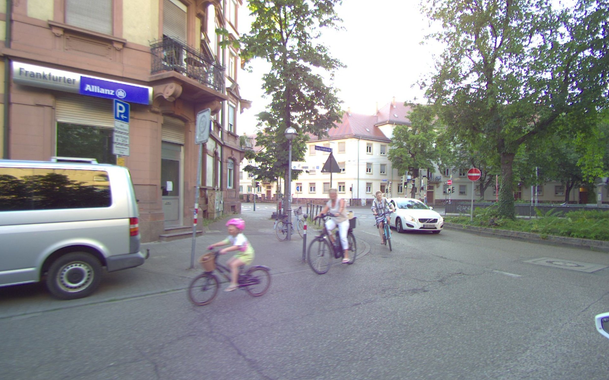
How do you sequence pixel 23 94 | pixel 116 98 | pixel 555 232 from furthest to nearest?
pixel 555 232, pixel 23 94, pixel 116 98

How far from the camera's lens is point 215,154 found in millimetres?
19505

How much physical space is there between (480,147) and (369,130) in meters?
36.5

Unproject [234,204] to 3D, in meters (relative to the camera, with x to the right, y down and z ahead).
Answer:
(-5.03, 1.01, 22.45)

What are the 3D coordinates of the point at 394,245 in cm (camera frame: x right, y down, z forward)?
(262, 157, 910)

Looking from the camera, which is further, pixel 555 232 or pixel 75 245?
pixel 555 232

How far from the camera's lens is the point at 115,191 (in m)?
4.91

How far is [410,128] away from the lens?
4885cm

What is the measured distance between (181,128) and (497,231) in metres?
12.6

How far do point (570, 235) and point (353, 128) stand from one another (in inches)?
1582

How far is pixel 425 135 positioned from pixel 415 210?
36.4m

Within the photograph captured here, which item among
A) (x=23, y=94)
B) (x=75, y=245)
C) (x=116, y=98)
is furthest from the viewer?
(x=23, y=94)

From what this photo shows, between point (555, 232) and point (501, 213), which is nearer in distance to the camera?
point (555, 232)

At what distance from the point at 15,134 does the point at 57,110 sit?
1.07 m

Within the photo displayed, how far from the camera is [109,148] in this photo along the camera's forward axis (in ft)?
21.7

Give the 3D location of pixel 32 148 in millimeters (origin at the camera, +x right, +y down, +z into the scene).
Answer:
(-6663, -990, 7750)

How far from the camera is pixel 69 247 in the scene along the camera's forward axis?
4.71m

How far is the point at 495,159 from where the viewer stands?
1551cm

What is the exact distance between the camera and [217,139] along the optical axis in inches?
763

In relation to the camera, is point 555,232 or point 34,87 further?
point 555,232

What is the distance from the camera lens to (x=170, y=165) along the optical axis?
13.6 meters

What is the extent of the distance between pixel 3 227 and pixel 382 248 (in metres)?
7.72

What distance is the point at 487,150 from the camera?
52.5 ft
